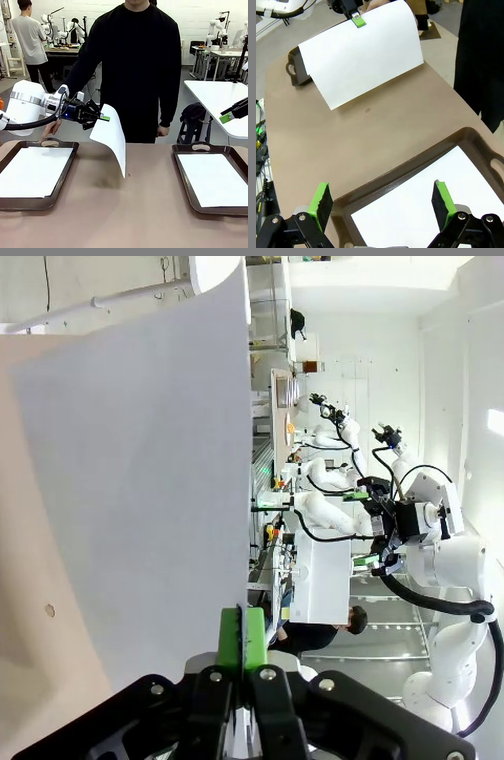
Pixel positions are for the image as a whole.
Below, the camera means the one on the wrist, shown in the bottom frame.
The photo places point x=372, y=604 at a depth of 14.9 feet.
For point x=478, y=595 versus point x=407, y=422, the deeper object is point x=407, y=422.
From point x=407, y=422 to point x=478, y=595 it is 13.5 feet.
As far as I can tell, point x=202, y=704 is 0.3 feet from the camera.
